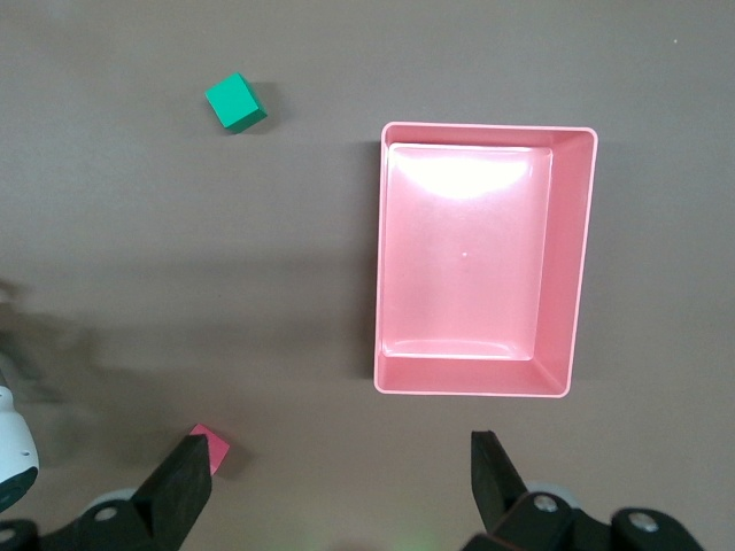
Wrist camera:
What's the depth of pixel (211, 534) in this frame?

70.4cm.

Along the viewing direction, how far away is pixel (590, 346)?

63.4cm.

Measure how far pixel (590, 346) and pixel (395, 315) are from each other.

28.4cm.

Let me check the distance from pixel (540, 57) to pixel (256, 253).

45.2cm.

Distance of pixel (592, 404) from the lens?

65.1cm.

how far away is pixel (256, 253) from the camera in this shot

61.8cm.

